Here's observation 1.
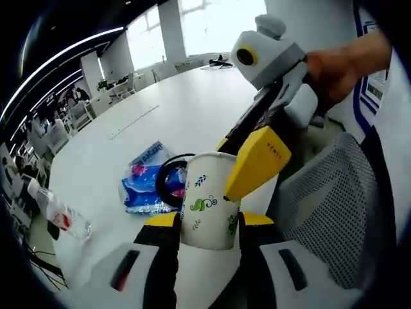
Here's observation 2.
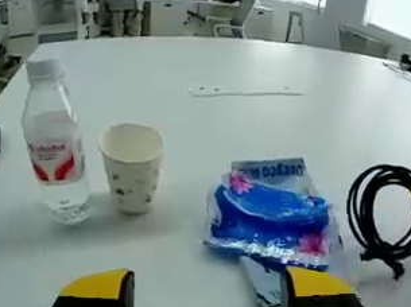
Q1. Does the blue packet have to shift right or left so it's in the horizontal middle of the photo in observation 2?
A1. left

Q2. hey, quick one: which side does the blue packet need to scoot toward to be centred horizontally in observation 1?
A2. right

